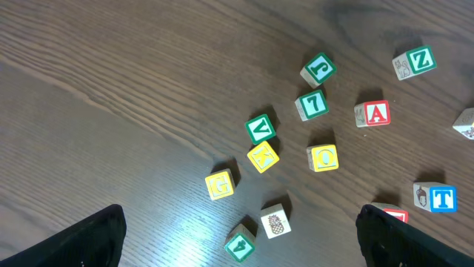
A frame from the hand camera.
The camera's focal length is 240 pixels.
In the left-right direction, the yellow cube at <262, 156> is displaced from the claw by 1.2 inches to the right.
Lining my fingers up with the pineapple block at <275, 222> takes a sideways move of 1.8 inches to the right.
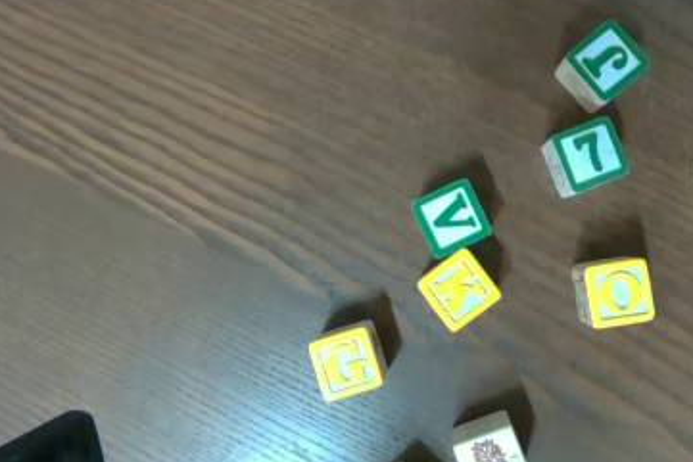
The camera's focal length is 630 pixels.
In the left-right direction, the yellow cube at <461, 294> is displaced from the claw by 1.2 inches to the right.
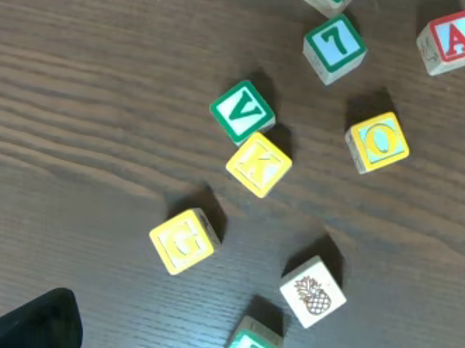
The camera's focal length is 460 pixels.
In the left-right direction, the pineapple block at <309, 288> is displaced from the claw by 0.4 inches to the right.
